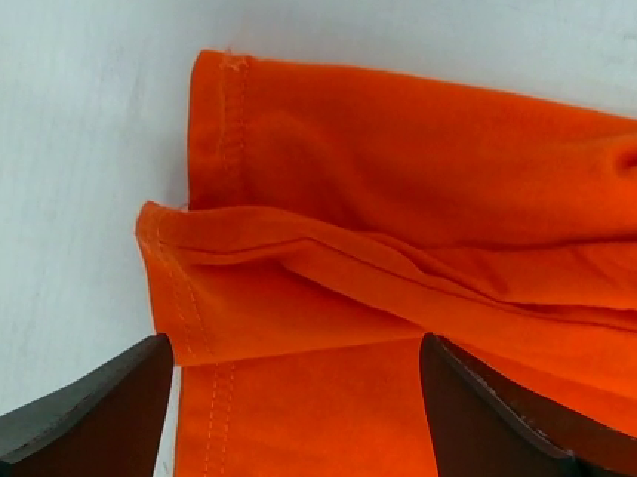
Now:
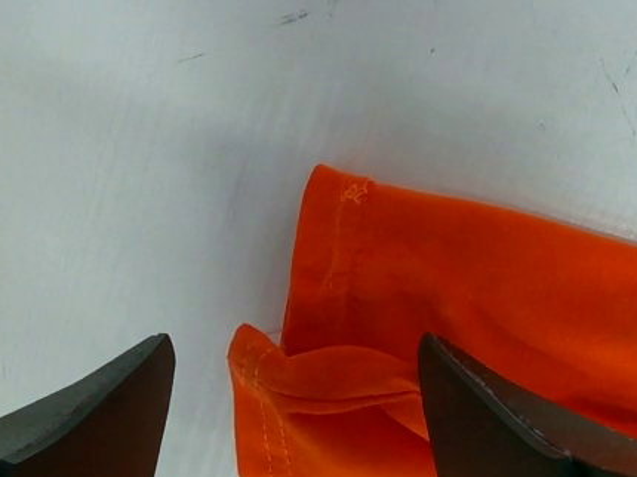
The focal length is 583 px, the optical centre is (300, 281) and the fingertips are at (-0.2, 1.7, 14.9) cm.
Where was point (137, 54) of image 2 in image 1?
out of view
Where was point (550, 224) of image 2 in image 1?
[414, 78]
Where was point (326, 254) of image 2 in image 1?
[217, 127]
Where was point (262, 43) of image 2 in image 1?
out of view
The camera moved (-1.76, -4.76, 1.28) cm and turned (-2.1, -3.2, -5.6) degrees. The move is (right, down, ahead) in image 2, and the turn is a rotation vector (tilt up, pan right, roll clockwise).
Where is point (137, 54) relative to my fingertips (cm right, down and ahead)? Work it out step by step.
In image 1: out of view, so can't triangulate
Depth ≈ 17.9 cm
Right of the camera = (x − centre x) × depth ÷ focal length = (137 − 300) × 17.9 ÷ 583 = -5.0 cm
Down from the camera = (y − centre y) × depth ÷ focal length = (54 − 281) × 17.9 ÷ 583 = -7.0 cm
From the fingertips = (right, down, depth) − fingertips = (-5.0, -7.0, 17.9) − (-0.2, 1.7, 14.9) = (-4.8, -8.7, 3.0) cm
Between the fingers? no
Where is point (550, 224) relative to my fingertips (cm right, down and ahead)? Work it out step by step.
In image 1: (414, 78)
Lens distortion: small
Without the rotation = (414, 78) rotated by (2.1, 3.2, 5.6) degrees = (471, 65)
Disparity in y = 65 − 224 = -159 px
Pixels from centre = 65 − 281 = -216 px
Depth = (focal length × move down − pixels from centre × move ahead) ÷ disparity = (583 × (-4.76) − (-216) × 1.28) ÷ (-159) = (-2775.08 − (-276.48)) ÷ (-159) = -2498.6 ÷ (-159) = 15.7 cm
Right of the camera = (x − centre x) × depth ÷ focal length = (550 − 300) × 15.7 ÷ 583 = 6.7 cm
Down from the camera = (y − centre y) × depth ÷ focal length = (224 − 281) × 15.7 ÷ 583 = -1.5 cm
From the fingertips = (right, down, depth) − fingertips = (6.7, -1.5, 15.7) − (-0.2, 1.7, 14.9) = (6.9, -3.2, 0.8) cm
Between the fingers? no
